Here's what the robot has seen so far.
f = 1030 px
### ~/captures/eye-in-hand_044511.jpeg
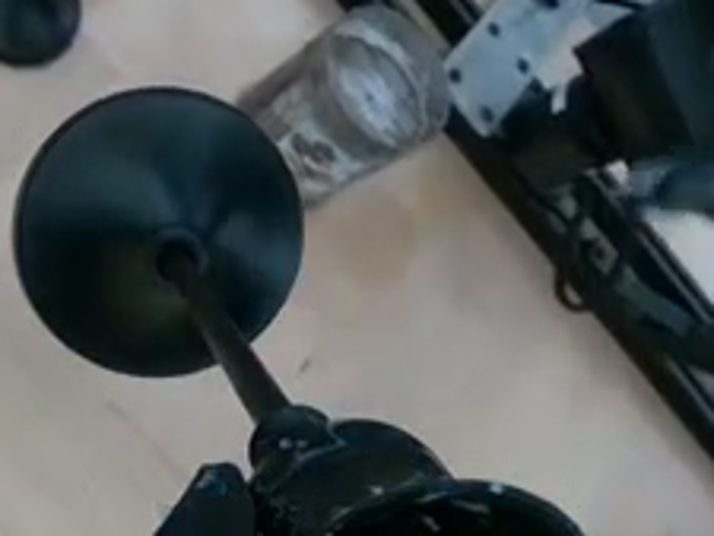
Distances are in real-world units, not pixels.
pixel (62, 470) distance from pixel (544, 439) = 40.0 centimetres
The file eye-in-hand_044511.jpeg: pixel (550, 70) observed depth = 69.6 centimetres
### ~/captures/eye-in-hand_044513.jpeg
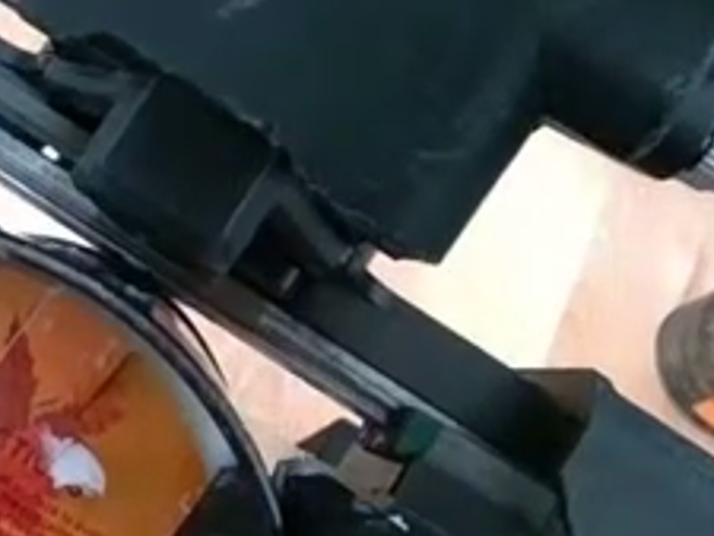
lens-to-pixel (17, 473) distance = 9.3 centimetres
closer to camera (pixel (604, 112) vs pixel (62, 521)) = Pixel (62, 521)
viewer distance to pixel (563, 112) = 12.2 centimetres
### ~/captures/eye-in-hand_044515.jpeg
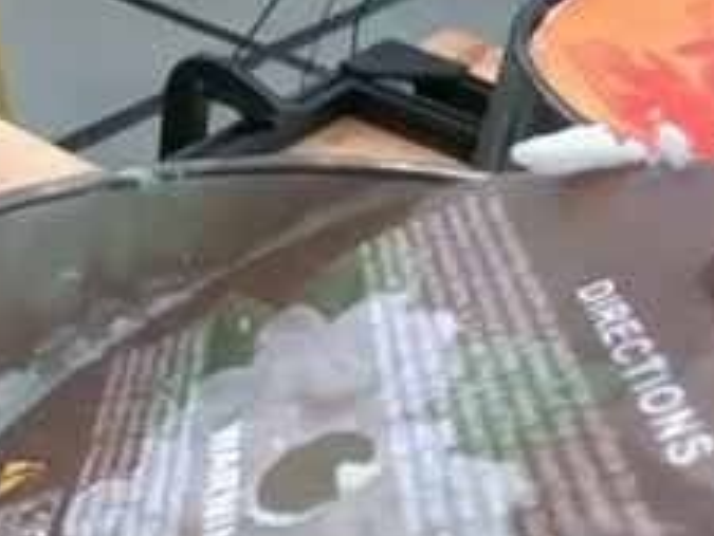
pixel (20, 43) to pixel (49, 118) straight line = 41.7 centimetres
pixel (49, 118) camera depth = 223.4 centimetres
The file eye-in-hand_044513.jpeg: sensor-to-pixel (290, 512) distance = 9.2 centimetres
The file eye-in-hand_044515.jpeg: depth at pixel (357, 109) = 63.4 centimetres
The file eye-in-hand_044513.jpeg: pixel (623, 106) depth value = 12.0 centimetres
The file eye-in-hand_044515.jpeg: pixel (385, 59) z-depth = 67.1 centimetres
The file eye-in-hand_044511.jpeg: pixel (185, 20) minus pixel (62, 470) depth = 25.9 centimetres
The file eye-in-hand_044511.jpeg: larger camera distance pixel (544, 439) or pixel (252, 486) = Pixel (544, 439)
